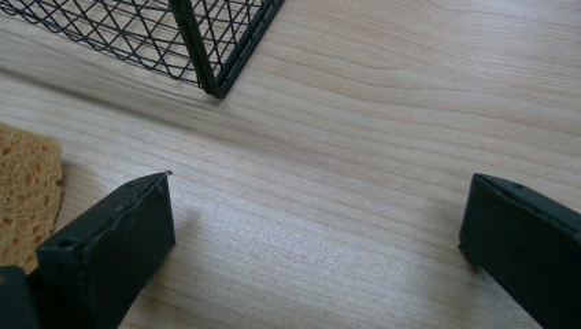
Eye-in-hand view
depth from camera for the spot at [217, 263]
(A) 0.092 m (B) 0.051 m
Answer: A
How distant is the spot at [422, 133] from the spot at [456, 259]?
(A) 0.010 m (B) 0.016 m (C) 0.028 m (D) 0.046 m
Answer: D
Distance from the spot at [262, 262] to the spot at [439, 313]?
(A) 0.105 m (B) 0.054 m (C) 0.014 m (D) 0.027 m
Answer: B
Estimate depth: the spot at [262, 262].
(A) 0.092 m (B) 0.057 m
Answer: A
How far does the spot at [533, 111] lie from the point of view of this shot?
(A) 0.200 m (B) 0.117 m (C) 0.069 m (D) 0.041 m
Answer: B
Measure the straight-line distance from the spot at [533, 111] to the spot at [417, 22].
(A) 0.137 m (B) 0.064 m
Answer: B
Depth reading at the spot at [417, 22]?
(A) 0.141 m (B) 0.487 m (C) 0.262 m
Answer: A
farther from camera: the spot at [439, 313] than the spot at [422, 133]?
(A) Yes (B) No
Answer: B
